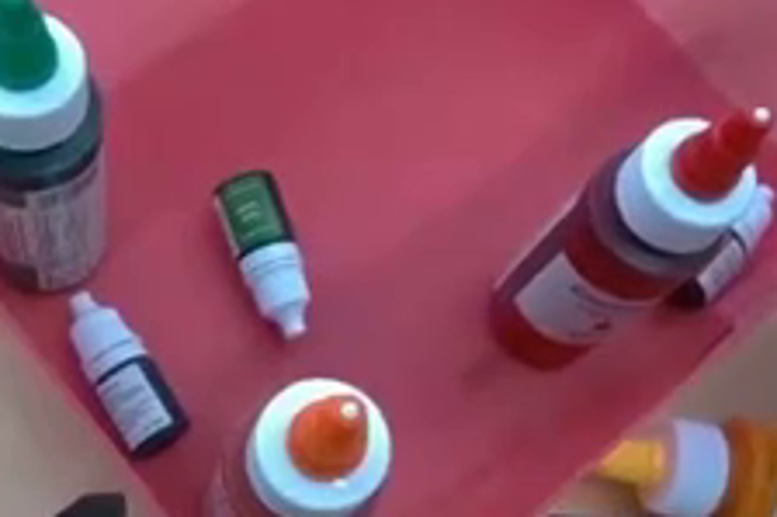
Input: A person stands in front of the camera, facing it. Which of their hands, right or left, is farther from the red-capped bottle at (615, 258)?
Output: Right.
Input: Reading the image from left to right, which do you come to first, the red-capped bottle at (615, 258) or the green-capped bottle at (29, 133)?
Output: The green-capped bottle.
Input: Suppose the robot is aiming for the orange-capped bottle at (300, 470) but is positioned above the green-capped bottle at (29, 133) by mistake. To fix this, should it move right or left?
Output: Right.
